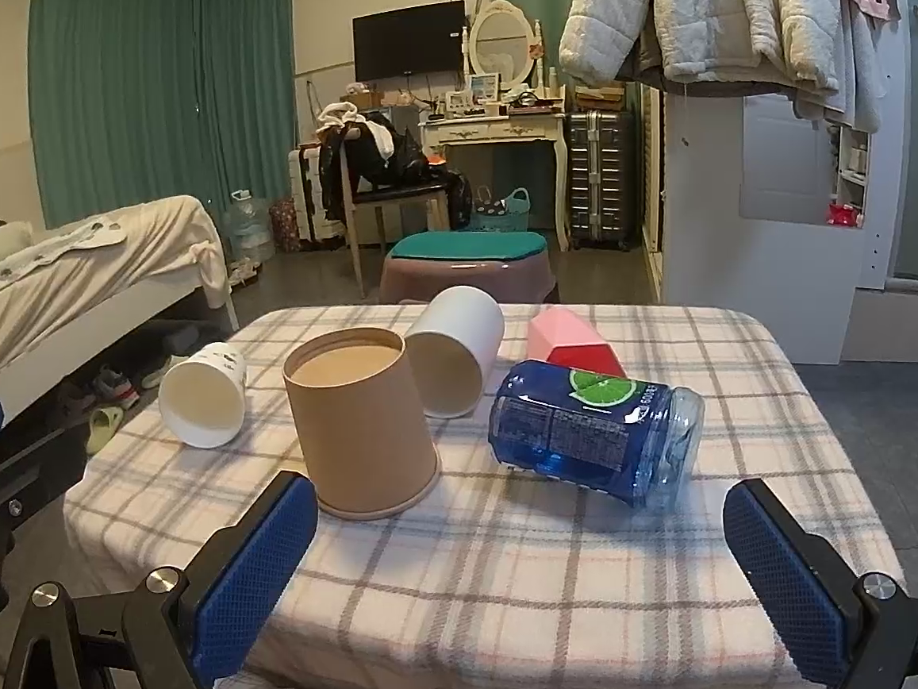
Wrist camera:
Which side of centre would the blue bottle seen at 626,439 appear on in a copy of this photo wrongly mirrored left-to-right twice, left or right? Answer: Right
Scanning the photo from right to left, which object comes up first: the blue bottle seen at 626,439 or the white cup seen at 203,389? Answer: The blue bottle
